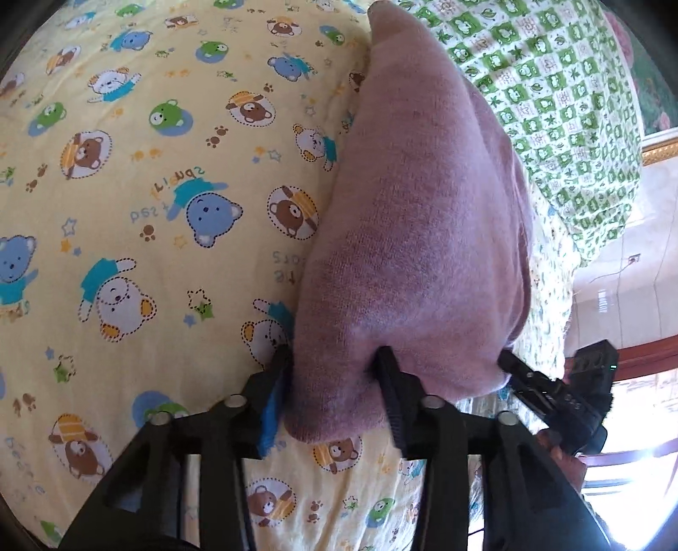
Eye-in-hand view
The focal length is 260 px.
**please estimate depth for the yellow teddy-bear blanket at (140, 178)
Measure in m. Return JSON.**
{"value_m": 0.096}

**How far is pixel (275, 349) from me, looking through this camera, in m? Return JSON.**
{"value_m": 0.127}

**Work out which of pixel (415, 320) and pixel (498, 481) is closer to the camera. Return JSON.**
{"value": "pixel (498, 481)"}

**How far is pixel (194, 257) from me, looking through this camera, in m? Return JSON.**
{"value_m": 0.110}

**Tell me the distance between the camera and pixel (203, 392). Measure in m. Return JSON.**
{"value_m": 0.100}

**Quick one: depth of pixel (358, 157), in m? Return JSON.**
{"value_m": 0.124}

**Looking at this photo, what's the depth of pixel (140, 193), in m? Return JSON.**
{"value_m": 0.096}

**distance pixel (358, 157) and the yellow teddy-bear blanket at (140, 178)
Measure in m. Return JSON.**
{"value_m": 0.112}

